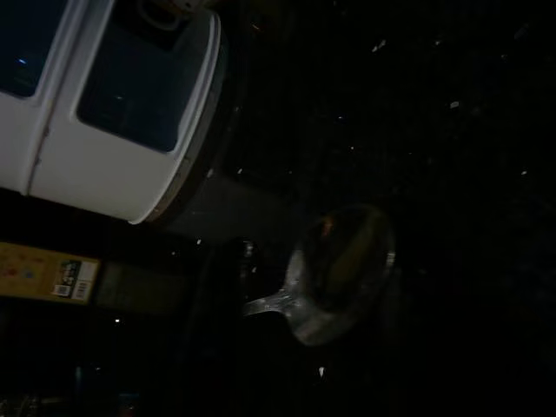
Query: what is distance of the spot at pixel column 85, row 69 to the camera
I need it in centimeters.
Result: Roughly 24.5 cm.
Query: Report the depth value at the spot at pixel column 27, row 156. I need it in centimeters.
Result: It's roughly 26.0 cm from the lens.
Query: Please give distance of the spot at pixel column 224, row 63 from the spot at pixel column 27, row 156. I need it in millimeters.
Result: Around 172 mm, point to point.
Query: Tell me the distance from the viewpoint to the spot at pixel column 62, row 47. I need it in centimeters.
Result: Close to 23.9 cm.
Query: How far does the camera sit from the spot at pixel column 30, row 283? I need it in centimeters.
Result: Estimated at 46.3 cm.
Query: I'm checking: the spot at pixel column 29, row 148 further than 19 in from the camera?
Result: no
